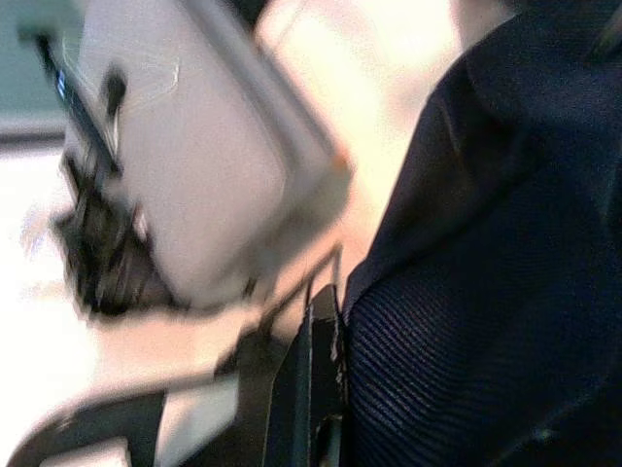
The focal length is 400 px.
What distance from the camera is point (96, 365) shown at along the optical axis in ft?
2.43

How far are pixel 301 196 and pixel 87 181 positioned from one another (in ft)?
1.70

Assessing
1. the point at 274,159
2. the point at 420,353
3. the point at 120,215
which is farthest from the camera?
the point at 120,215

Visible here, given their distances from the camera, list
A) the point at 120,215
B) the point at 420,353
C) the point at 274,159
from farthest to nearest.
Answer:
the point at 120,215, the point at 274,159, the point at 420,353

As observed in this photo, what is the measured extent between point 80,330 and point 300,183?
1.755 ft

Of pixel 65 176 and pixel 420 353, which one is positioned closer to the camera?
pixel 420 353

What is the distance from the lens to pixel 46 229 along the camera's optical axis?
737mm

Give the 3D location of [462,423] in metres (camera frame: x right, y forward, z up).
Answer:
(0.025, 0.064, -0.031)

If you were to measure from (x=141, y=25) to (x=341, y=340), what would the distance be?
2.308 feet

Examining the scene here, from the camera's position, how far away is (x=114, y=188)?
77.3 cm

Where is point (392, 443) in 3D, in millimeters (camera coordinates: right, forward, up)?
(13, 65, -35)

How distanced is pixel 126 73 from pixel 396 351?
2.425 ft

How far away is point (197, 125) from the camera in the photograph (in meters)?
0.59

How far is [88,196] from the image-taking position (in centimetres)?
78.6

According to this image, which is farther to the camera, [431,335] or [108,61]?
[108,61]

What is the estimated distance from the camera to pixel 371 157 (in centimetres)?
78.1

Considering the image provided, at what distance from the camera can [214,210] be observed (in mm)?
608

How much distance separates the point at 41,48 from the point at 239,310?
25.64 inches

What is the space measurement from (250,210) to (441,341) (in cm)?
51.0

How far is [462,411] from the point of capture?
0.215 feet

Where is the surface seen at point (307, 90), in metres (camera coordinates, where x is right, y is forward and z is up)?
(-0.013, 0.837, 0.306)

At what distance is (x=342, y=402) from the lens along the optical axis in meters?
0.07
